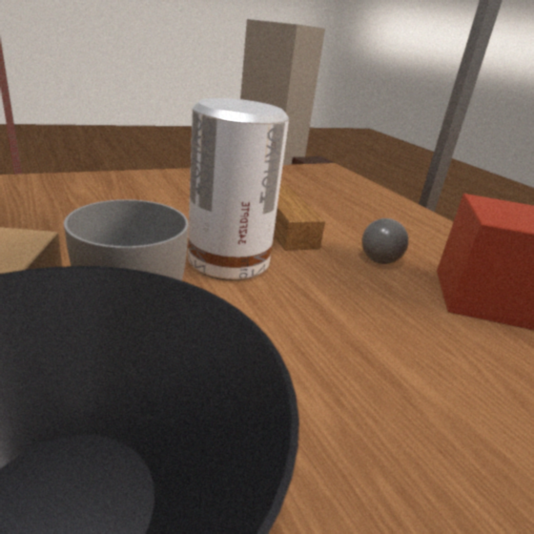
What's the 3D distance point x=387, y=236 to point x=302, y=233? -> 0.07m.
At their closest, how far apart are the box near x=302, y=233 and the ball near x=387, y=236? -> 0.03m.
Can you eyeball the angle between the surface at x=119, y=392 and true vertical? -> 39°.
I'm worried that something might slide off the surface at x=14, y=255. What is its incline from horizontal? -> 0°.
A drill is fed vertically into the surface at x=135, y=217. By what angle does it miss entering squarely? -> 88°.
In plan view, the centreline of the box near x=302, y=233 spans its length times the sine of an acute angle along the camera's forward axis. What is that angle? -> 72°.
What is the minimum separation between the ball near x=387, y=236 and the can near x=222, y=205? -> 0.08m.
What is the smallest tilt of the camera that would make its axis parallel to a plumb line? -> 62°.
